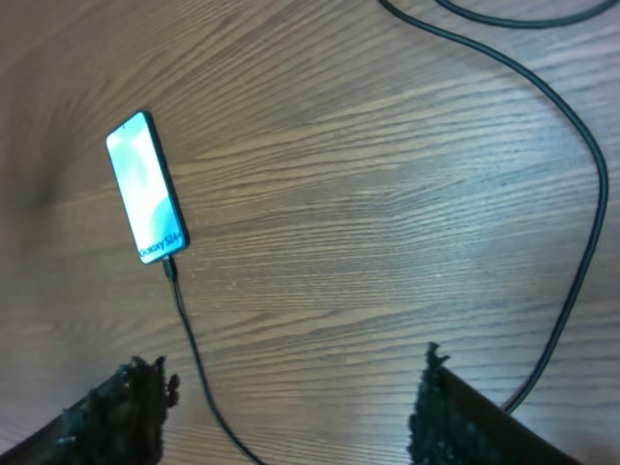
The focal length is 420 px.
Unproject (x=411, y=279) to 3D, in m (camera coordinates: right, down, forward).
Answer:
(0.079, 0.037, 0.331)

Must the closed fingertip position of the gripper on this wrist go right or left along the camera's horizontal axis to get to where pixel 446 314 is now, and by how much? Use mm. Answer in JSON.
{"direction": "right", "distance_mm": 106}

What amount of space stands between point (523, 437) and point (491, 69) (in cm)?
28.6

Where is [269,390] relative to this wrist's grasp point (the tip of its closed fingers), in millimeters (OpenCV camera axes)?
(-36, 119, 309)

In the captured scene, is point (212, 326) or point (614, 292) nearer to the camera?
point (614, 292)

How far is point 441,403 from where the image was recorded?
0.082 meters

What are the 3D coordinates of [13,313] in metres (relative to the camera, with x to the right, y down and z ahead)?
(-0.460, 0.125, 0.628)

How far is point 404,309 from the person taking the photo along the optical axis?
1.100ft

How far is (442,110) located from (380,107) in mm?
48

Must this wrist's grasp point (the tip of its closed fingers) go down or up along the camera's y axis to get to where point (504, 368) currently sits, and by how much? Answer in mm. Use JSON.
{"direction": "down", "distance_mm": 63}

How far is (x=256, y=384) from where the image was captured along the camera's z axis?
0.411 m

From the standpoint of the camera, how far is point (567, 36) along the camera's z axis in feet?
0.886

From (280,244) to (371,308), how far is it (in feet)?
0.327

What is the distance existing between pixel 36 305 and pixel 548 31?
68.3cm

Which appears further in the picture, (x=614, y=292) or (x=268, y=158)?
(x=268, y=158)

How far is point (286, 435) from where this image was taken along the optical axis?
1.310 ft

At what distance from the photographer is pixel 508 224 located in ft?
0.969

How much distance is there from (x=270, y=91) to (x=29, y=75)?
1.329 feet

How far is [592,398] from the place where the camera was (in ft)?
0.921

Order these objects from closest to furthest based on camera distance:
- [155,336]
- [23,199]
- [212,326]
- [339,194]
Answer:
1. [339,194]
2. [212,326]
3. [155,336]
4. [23,199]

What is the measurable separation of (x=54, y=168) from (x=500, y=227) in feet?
1.774

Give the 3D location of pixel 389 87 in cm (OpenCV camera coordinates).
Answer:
(6.1, -11.3, 32.6)

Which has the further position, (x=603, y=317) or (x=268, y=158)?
(x=268, y=158)

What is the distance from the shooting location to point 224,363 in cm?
43.0

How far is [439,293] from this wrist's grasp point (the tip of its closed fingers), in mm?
249

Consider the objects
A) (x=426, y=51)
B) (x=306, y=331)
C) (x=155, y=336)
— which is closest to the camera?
(x=426, y=51)

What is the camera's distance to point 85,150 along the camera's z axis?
0.509 m
